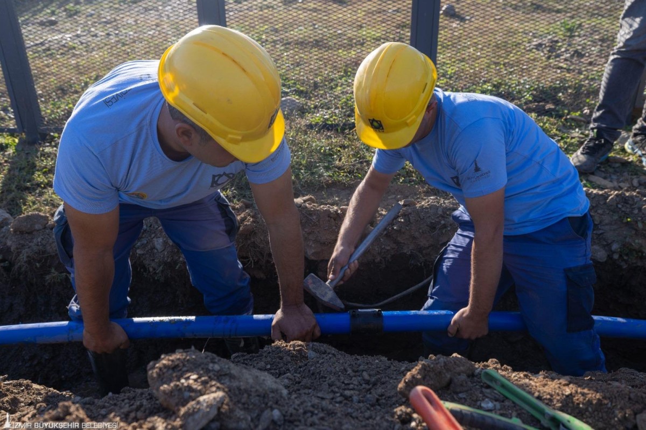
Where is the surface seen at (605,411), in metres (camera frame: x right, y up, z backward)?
(1.08, -0.75, -1.96)

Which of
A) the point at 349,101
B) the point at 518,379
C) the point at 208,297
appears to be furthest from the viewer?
the point at 349,101

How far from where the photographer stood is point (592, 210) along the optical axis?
357cm

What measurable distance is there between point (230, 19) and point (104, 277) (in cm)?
441

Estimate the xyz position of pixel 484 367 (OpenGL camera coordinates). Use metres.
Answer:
(0.71, -0.67, -2.26)

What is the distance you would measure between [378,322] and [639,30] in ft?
10.8

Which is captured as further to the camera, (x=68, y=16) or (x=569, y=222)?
(x=68, y=16)

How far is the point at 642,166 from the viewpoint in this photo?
169 inches

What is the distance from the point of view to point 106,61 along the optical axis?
21.8ft

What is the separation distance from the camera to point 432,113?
2506mm

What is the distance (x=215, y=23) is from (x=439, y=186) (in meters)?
2.83

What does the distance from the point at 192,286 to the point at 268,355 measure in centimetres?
157

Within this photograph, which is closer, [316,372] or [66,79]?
[316,372]

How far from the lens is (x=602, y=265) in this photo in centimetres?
353

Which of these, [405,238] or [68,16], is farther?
[68,16]

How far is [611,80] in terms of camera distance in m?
4.29

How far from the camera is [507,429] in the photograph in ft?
5.88

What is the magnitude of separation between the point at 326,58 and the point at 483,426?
505 centimetres

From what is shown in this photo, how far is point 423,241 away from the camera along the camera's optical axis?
3.64 m

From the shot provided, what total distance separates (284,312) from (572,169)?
175 centimetres

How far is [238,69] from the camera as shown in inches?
78.8

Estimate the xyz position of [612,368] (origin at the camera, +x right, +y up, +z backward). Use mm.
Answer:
(2005, -1063, -3562)

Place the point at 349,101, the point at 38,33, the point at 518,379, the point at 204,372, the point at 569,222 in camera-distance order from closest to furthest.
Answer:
the point at 204,372 → the point at 518,379 → the point at 569,222 → the point at 349,101 → the point at 38,33
